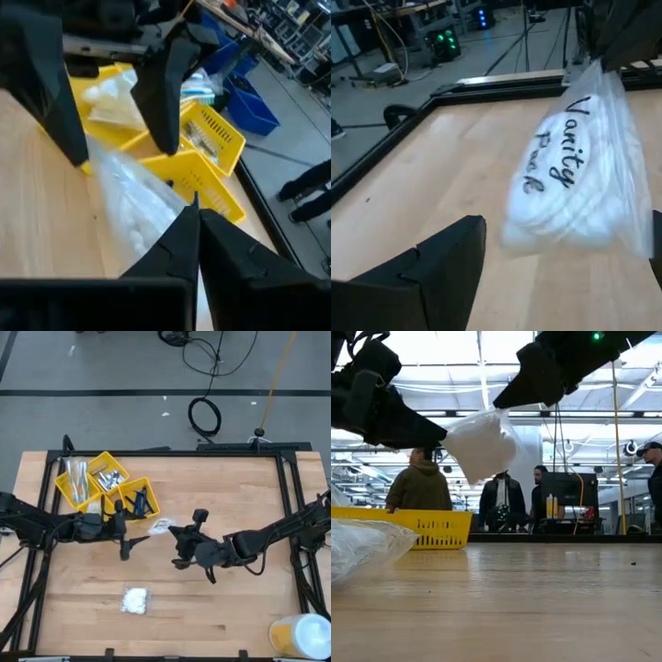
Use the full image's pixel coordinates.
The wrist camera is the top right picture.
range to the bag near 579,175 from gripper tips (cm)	1.8
